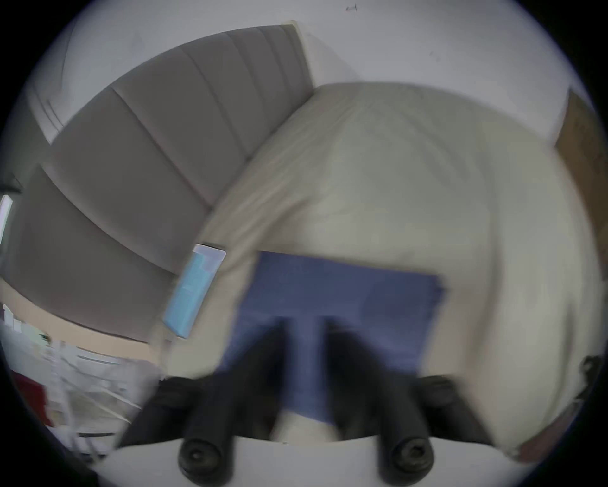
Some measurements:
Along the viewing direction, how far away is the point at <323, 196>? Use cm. Roughly 28.9 cm from the viewpoint.
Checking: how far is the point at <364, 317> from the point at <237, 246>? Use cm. My estimate is 21.3 cm.
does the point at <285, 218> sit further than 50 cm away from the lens No.
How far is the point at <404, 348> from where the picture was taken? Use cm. 15.8 cm from the camera.
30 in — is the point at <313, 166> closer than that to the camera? Yes.
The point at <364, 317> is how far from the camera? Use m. It's about 0.182 m away.
